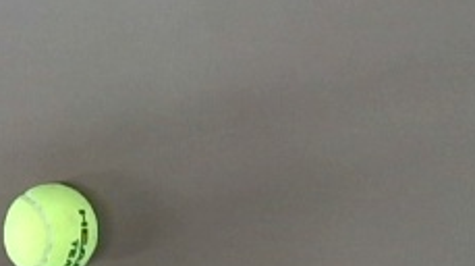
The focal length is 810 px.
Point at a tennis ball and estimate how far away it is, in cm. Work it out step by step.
Position in the image: (48, 233)
Endpoints: (3, 232), (98, 232)
Size in the image = 98 - 3 = 95 px
Real size ~ 6.7 cm
Distance = focal length * real size / size in the image = 810 * 6.7 / 95 = 57.1 cm
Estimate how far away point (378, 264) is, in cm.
58.4
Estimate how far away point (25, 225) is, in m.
0.548
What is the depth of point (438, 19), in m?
0.565
